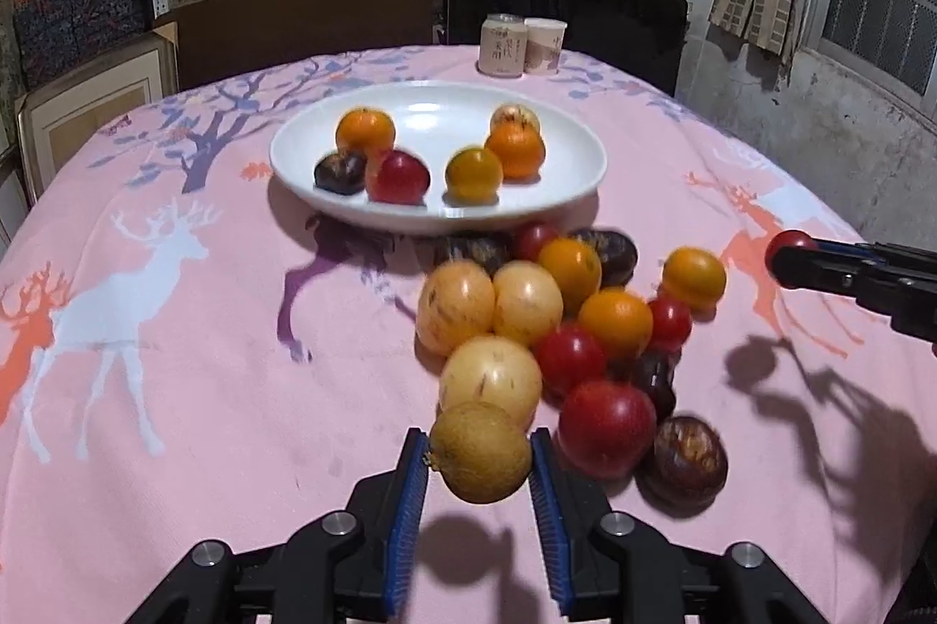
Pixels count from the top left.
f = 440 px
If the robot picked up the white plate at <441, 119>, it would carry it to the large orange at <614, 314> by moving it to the right in the frame.
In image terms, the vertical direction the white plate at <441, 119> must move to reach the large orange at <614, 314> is down.
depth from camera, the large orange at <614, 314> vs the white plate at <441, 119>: closer
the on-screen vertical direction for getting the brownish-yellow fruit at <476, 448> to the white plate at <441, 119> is up
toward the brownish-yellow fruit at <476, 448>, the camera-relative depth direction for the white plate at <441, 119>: closer
